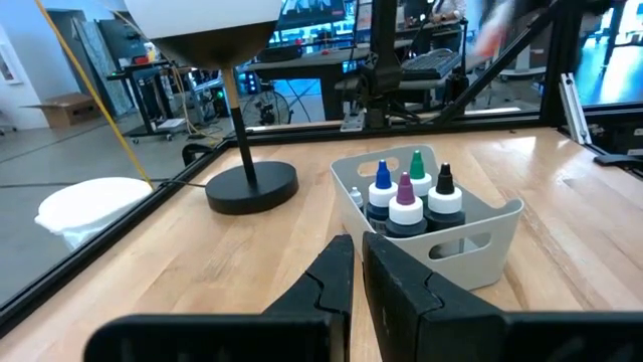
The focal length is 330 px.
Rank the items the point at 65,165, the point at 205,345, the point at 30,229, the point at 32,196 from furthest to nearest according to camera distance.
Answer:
the point at 65,165, the point at 32,196, the point at 30,229, the point at 205,345

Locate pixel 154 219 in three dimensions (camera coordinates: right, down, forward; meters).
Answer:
(-0.269, 0.055, 0.514)

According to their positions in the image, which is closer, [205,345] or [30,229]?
[205,345]

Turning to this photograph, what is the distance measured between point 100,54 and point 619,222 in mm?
5116

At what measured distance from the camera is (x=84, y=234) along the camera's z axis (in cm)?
109.7

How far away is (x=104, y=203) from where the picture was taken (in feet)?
3.896

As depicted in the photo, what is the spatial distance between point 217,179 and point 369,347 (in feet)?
1.291

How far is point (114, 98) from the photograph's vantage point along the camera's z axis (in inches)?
169.83

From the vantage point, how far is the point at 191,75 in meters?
4.170

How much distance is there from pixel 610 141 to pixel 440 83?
427 millimetres

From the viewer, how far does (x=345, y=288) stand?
0.068 m

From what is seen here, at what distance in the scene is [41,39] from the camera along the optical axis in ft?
15.148

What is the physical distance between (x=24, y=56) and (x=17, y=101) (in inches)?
25.01

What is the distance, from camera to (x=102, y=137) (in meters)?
4.592

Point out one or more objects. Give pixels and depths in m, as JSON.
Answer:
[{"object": "tray", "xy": [494, 248], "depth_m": 0.279}]

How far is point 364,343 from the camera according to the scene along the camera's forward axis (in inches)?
10.50

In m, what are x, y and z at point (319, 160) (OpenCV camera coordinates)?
(-0.008, -0.049, 0.656)

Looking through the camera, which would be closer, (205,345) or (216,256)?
(205,345)
